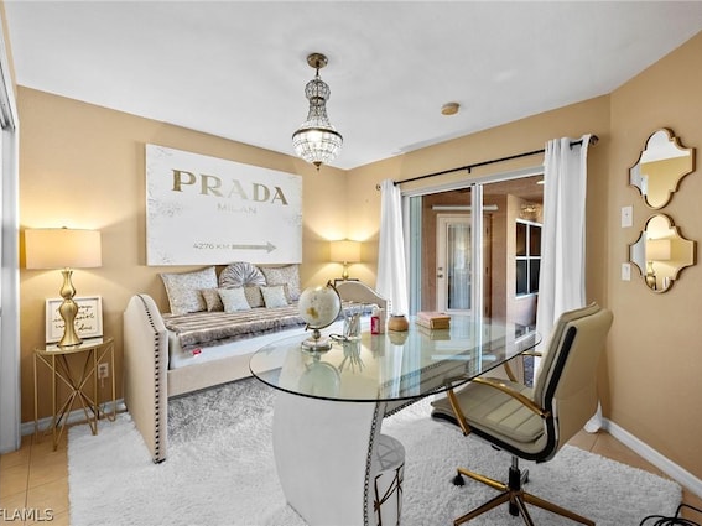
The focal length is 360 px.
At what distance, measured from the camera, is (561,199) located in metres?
2.78

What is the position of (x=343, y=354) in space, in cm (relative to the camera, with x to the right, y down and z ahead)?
(-4, 48, 188)

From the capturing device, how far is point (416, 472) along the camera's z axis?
206cm

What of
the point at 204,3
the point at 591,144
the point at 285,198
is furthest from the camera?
the point at 285,198

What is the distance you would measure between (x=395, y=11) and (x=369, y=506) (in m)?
2.31

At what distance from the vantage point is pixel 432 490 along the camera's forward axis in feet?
6.23

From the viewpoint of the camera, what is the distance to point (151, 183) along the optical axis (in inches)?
130

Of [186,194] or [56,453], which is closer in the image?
[56,453]

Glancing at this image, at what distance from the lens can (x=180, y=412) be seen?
284cm

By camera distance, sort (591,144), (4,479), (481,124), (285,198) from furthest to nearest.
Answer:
(285,198) → (481,124) → (591,144) → (4,479)

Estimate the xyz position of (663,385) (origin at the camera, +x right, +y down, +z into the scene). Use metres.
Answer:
(1.95, 0.76, 2.18)

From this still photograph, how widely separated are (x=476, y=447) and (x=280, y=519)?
129 centimetres

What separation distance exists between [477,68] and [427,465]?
8.35ft

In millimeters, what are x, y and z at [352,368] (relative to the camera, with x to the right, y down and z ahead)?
(8, 489, 1672)

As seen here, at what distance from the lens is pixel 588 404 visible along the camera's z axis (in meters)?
1.58

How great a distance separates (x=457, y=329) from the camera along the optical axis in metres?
2.41

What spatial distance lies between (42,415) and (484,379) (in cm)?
317

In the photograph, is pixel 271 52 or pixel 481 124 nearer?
pixel 271 52

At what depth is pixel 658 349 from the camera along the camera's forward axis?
222cm

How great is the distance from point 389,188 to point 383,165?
43 cm

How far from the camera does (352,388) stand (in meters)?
1.43

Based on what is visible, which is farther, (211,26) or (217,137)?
(217,137)

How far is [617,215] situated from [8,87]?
151 inches
